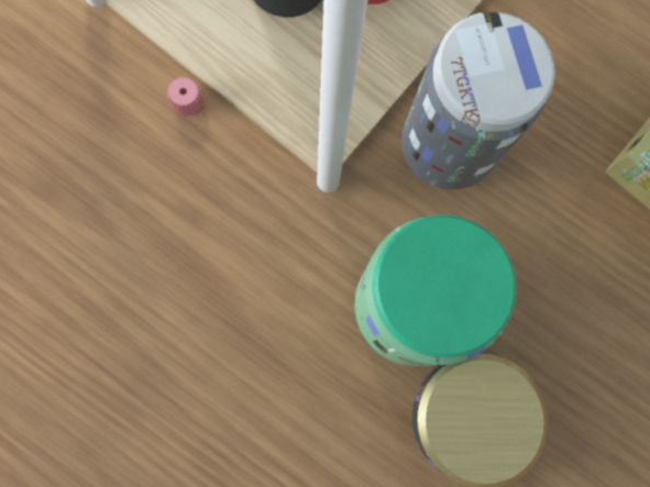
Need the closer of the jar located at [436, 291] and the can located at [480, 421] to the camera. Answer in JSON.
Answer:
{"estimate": "jar"}
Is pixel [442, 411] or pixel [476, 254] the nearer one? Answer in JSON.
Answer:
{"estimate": "pixel [476, 254]"}
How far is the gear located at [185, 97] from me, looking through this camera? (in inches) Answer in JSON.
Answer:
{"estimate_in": 19.2}
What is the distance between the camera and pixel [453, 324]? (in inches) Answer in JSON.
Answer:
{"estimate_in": 14.4}
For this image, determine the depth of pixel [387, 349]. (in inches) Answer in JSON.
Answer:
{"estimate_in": 16.3}
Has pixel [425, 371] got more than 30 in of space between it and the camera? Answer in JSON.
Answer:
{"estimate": false}
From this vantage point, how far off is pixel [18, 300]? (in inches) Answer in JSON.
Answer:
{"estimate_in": 19.0}
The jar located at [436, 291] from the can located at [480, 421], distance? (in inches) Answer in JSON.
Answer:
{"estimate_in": 4.7}
